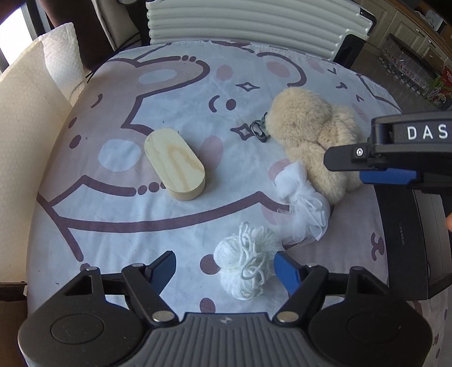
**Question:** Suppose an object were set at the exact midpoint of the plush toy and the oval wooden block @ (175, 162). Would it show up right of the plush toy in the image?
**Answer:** No.

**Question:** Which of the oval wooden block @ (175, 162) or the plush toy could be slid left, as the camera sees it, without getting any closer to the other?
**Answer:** The oval wooden block.

